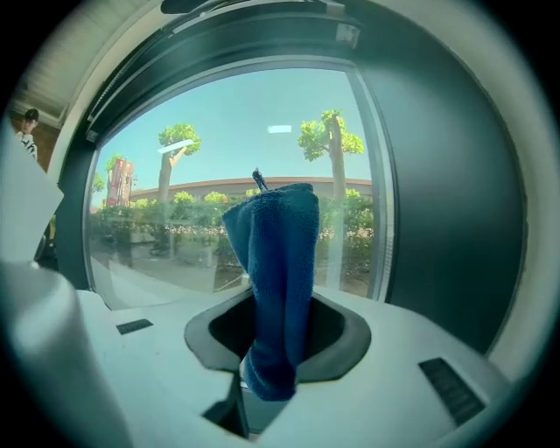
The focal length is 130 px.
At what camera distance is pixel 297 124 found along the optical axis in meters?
0.268

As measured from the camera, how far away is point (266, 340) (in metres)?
0.071

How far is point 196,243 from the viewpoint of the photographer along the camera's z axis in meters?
0.292

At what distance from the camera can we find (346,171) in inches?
10.79

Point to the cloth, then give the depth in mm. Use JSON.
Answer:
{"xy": [278, 281], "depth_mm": 74}

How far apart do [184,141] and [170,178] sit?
0.351ft

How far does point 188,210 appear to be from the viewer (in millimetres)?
287

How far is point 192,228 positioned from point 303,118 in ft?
1.244

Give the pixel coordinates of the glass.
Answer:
(176,201)

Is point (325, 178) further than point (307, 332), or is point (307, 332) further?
point (325, 178)

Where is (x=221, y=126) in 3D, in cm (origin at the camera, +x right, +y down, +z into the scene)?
(-14.5, -23.4, 27.1)

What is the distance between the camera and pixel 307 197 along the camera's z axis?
0.263 ft

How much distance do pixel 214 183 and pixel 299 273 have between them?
0.288 meters

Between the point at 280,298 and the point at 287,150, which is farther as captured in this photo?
the point at 287,150

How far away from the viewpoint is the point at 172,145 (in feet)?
0.901

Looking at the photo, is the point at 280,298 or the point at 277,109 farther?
the point at 277,109

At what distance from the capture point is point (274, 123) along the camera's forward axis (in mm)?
269

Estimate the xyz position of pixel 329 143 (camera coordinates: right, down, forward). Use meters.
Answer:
(0.114, -0.179, 0.272)

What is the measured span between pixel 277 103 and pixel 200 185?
27.8cm
